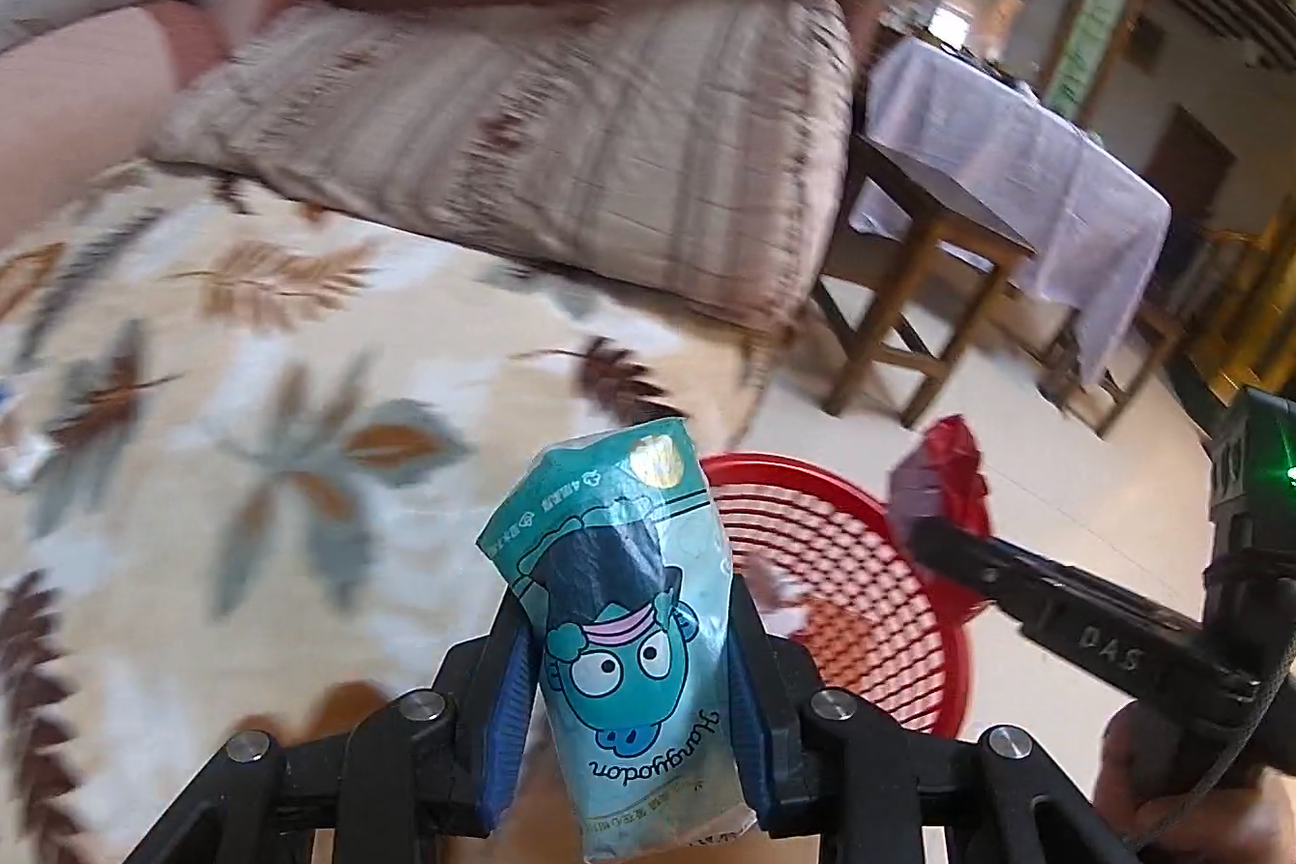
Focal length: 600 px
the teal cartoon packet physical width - 3.3 cm.
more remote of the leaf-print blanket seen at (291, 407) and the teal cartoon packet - The leaf-print blanket.
